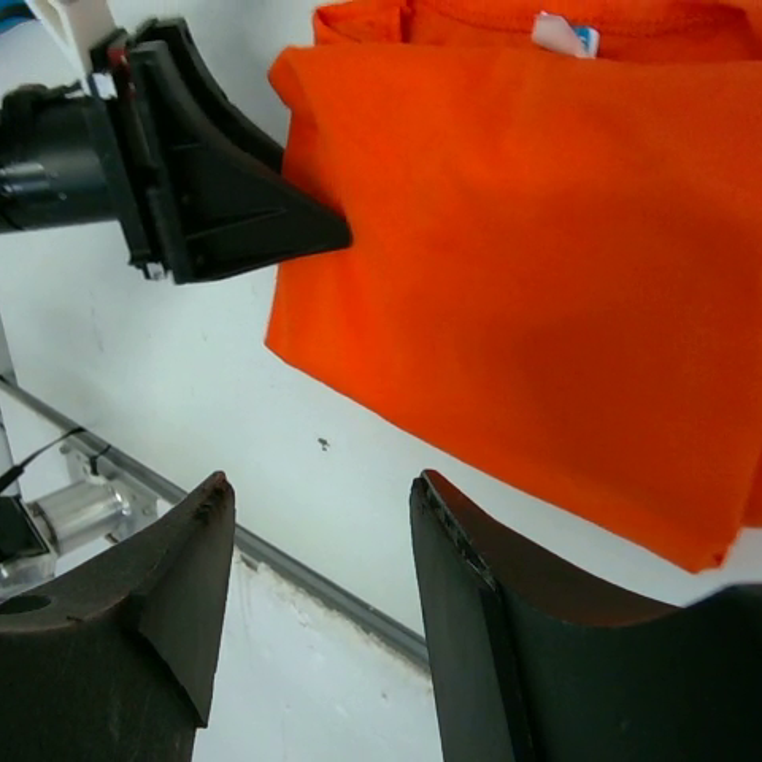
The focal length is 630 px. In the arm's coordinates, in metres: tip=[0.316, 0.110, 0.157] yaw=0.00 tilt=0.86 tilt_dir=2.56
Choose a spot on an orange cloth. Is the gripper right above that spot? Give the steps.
Orange cloth: at (577, 294)
Going straight down, the gripper lands at: (567, 343)
Error right in the image ≈ 0.001 m
Error up in the image ≈ 0.019 m
Image right, in the arm's axes = (cos(yaw), sin(yaw)) = (cos(0.00), sin(0.00)) = (1.000, 0.000)
Image up, in the arm's axes = (-sin(yaw), cos(yaw)) = (0.000, 1.000)
Move = error right × image right + error up × image up = 0.001 × (1.000, 0.000) + 0.019 × (0.000, 1.000) = (0.001, 0.019) m
Target = tip + move = (0.316, 0.110) + (0.001, 0.019) = (0.317, 0.129) m
Length of the move = √(0.001² + 0.019²) = 0.019 m
Lined up (within 0.02 m)? 0.019 < 0.02, so yes
